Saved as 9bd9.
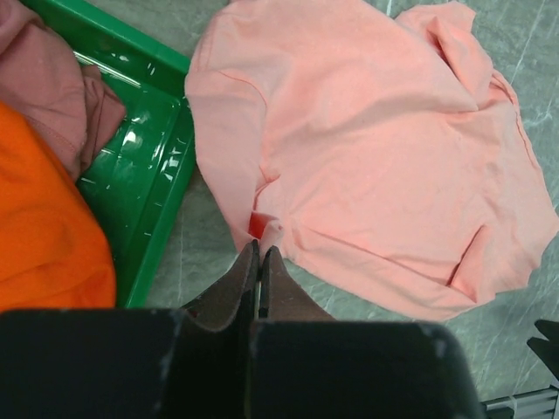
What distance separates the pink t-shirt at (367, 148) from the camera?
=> Close to 0.392 metres.
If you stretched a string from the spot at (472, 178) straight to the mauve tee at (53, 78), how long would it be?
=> 0.513 metres or so.
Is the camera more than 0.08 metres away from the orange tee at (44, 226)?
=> Yes.
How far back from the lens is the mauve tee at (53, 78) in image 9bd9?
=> It's about 0.211 metres away.
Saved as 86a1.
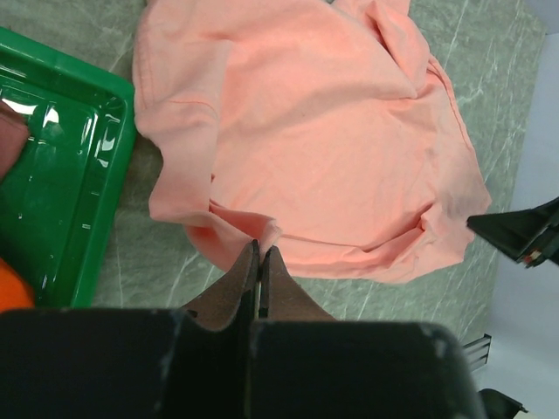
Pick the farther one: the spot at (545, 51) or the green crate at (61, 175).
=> The more distant is the spot at (545, 51).
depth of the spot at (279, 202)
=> The spot at (279, 202) sits about 0.367 metres away.
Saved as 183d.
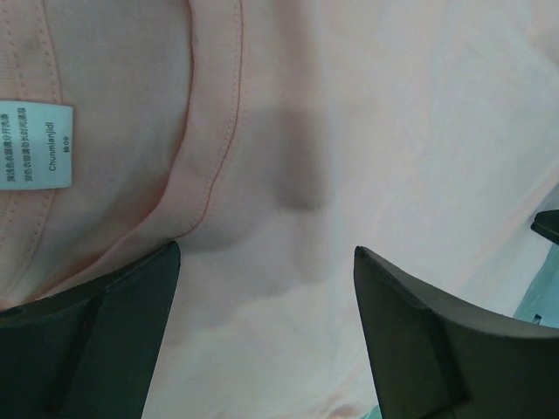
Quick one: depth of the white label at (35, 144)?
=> The depth is 0.107 metres.
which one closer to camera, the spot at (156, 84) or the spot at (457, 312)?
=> It's the spot at (457, 312).
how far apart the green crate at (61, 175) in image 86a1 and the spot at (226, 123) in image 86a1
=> They're about 0.137 metres apart.
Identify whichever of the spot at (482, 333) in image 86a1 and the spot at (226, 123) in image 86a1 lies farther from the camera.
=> It's the spot at (482, 333) in image 86a1.
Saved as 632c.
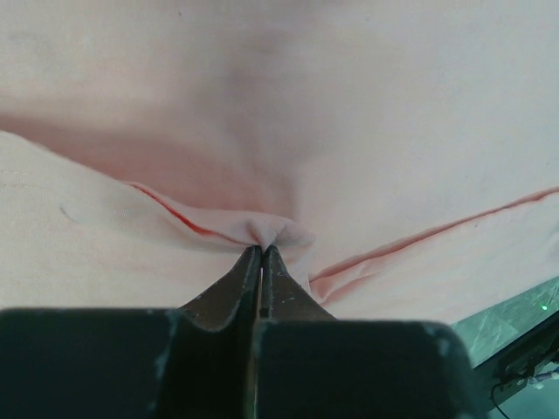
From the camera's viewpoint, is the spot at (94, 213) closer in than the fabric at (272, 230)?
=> Yes.
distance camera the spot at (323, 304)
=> The spot at (323, 304) sits about 0.223 metres away.
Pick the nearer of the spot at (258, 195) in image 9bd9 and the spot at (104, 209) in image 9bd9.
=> I'd say the spot at (104, 209) in image 9bd9.
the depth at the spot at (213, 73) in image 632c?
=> About 0.139 metres from the camera.
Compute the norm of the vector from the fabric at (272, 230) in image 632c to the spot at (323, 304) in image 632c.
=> It's about 0.079 metres.
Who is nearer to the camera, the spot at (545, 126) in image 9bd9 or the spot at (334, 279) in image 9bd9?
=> Going with the spot at (334, 279) in image 9bd9.
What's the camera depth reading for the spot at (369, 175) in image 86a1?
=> Estimated at 0.448 metres.
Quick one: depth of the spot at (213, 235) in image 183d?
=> That's 0.157 metres.
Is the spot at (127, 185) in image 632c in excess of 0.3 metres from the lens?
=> No.
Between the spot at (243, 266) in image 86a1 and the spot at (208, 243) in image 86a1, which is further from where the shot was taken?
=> The spot at (208, 243) in image 86a1 is deeper.
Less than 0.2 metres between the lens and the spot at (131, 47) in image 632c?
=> Yes.
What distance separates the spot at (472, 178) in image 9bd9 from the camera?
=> That's 0.497 metres.
